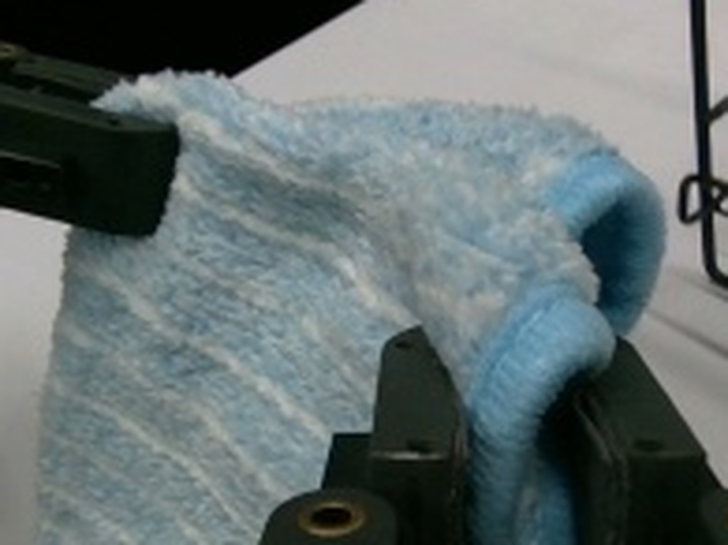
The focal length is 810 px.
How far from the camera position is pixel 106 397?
0.573 ft

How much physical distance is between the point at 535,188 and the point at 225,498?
9.2 centimetres

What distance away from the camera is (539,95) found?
0.407 metres

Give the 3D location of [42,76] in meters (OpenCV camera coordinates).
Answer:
(-0.070, -0.043, 0.187)

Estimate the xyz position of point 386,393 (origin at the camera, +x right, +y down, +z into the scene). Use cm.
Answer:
(0.3, 1.3, 8.8)

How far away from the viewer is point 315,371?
0.452ft

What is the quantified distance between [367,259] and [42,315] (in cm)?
30.4

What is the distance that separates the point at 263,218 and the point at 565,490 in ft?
0.276

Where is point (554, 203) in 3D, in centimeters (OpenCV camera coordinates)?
(2.3, -0.8, 9.8)

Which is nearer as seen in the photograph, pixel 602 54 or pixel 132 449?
pixel 132 449

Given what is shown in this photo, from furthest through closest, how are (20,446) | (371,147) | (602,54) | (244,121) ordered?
(602,54) > (20,446) > (244,121) > (371,147)

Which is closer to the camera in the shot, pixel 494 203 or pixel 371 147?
pixel 494 203

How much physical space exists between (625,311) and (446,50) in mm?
383

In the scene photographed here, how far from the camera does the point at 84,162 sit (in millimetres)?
164

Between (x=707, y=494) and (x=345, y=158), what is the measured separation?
0.252ft

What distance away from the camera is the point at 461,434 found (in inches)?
3.21

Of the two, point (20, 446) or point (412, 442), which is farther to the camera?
point (20, 446)

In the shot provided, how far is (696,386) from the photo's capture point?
0.815ft

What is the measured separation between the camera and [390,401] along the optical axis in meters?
0.086

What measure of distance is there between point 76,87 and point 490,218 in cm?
12.1

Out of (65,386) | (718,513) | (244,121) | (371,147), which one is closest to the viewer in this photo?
(718,513)

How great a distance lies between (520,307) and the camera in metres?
0.088

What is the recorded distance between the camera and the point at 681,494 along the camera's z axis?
0.240 feet
